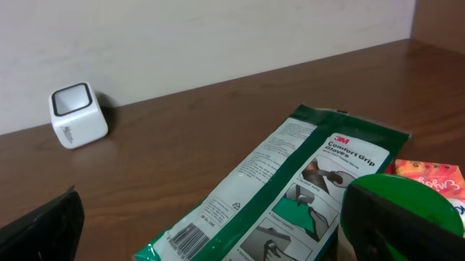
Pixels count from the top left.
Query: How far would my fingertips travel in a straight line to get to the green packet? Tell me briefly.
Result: The gap between the jaw tips and the green packet is about 0.177m.
